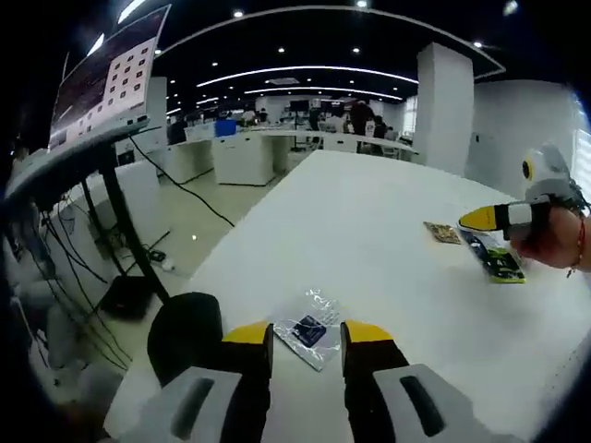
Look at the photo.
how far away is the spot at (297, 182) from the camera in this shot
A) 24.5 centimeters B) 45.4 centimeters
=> B)
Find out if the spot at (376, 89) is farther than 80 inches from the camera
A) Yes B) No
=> A)
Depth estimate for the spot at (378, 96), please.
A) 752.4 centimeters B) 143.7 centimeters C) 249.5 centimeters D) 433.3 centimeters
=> D)
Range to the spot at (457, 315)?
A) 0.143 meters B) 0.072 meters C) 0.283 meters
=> A)
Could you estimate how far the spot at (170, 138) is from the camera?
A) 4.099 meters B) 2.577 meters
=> B)
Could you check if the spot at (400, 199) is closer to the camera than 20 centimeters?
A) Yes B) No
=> B)
